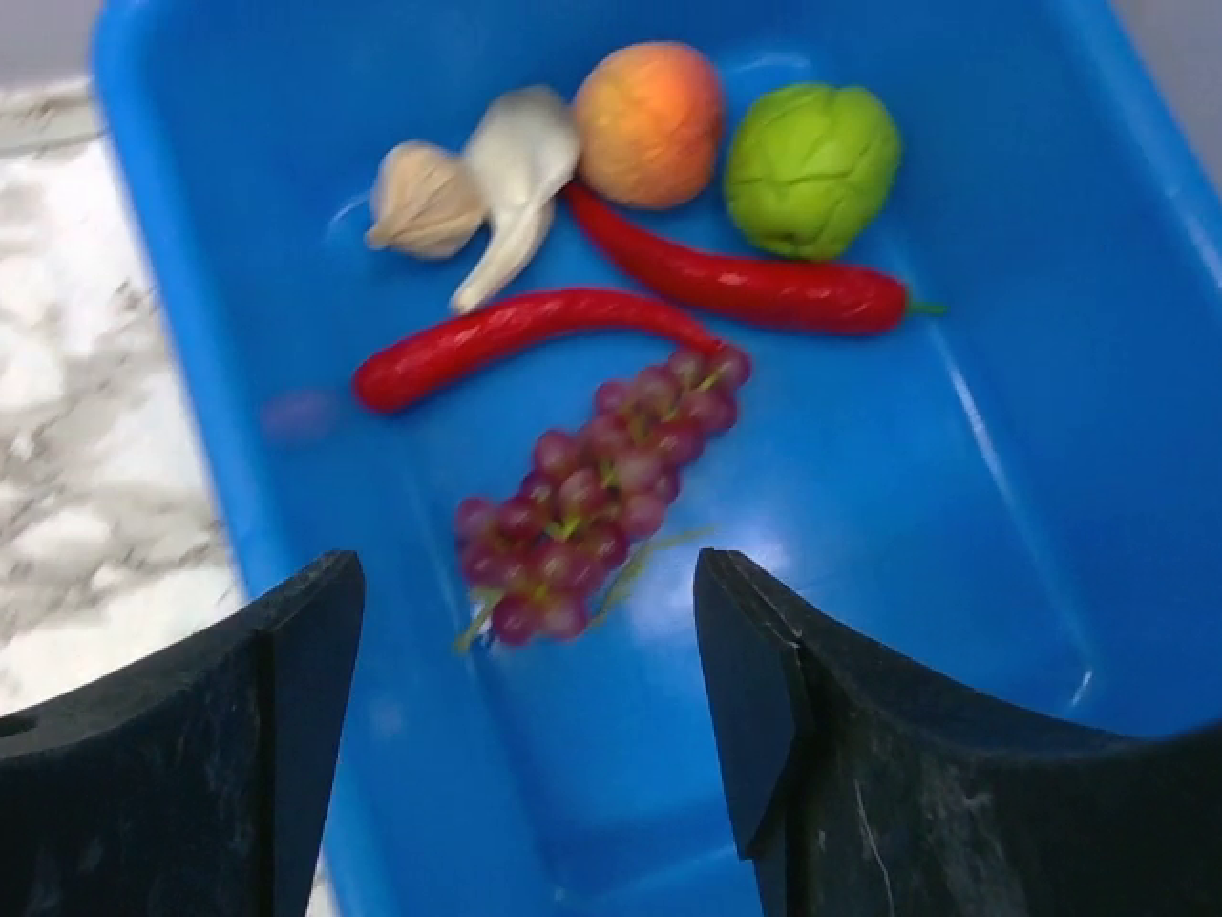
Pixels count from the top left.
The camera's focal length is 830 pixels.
(1) What's the depth to the green fruit at column 812, row 167 in cm?
Solution: The green fruit at column 812, row 167 has a depth from the camera of 31.2 cm.
(2) How far does the blue bin at column 1201, row 384 sit from the peach fruit at column 650, row 121 in cm?
Solution: As the crow flies, the peach fruit at column 650, row 121 to the blue bin is 20.9 cm.
(3) Distance of the blue bin from the lens in cm?
Solution: The depth of the blue bin is 25.0 cm.
(4) Before I do anything, I need to know how wide the green fruit at column 812, row 167 is. Give it in cm.
Solution: The real-world width of the green fruit at column 812, row 167 is close to 6.5 cm.
(5) How far are the white mushroom at column 516, row 170 and the green fruit at column 812, row 167 from each other in cm?
Solution: A straight line from the white mushroom to the green fruit at column 812, row 167 would be 12.1 cm long.
